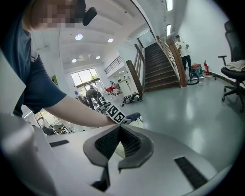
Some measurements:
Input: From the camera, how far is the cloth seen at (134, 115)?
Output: Somewhere near 0.430 metres.
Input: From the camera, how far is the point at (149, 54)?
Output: Somewhere near 3.158 metres.
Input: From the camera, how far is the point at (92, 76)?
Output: Somewhere near 7.195 metres.
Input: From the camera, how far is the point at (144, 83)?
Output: Somewhere near 2.242 metres.
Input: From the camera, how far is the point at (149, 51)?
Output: Somewhere near 3.336 metres.
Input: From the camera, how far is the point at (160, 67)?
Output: Somewhere near 2.013 metres.
